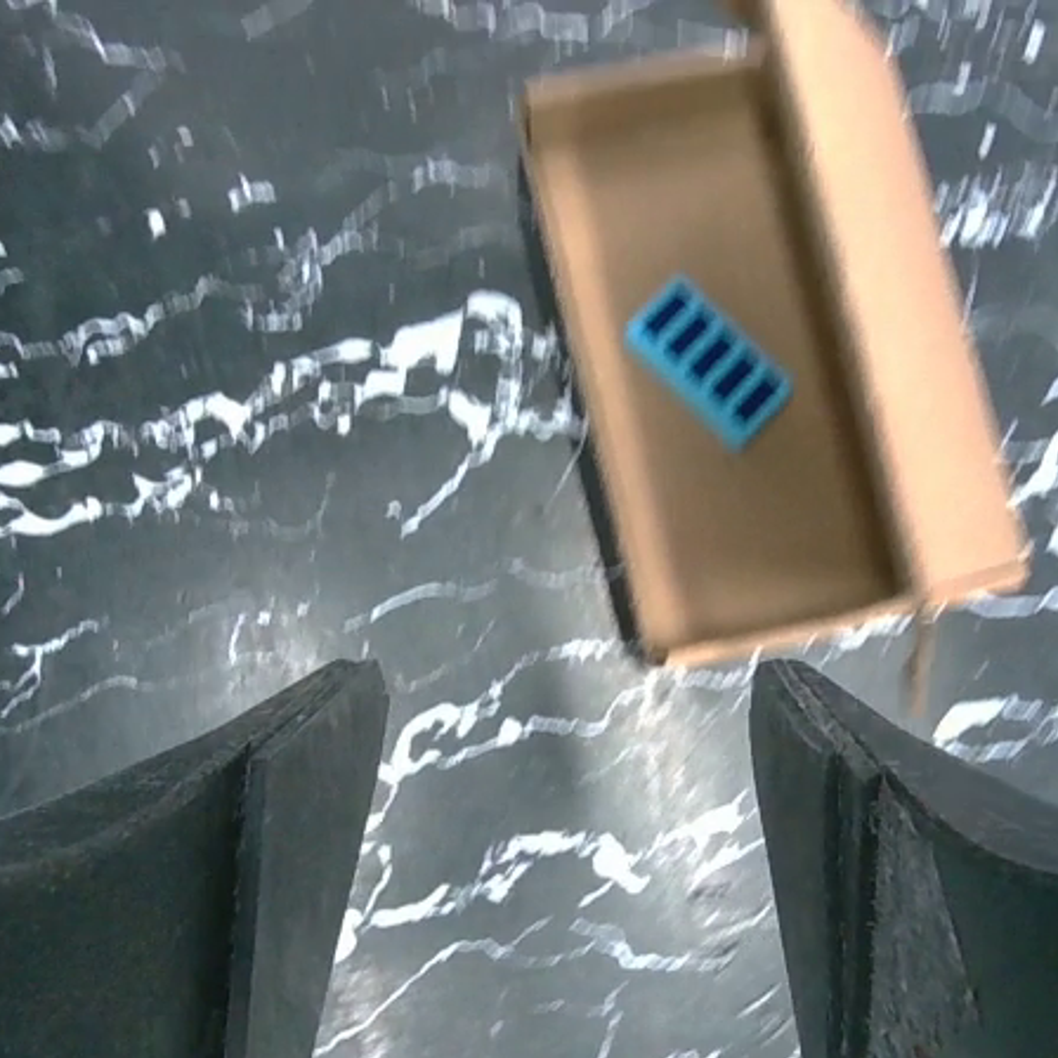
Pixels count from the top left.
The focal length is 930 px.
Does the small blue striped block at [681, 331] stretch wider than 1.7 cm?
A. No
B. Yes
B. Yes
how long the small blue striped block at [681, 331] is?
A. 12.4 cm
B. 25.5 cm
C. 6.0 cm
C. 6.0 cm
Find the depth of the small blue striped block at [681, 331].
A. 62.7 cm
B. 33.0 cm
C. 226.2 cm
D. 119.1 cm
B. 33.0 cm
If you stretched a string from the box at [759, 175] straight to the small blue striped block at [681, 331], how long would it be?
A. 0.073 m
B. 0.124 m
A. 0.073 m
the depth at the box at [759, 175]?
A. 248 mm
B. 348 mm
B. 348 mm
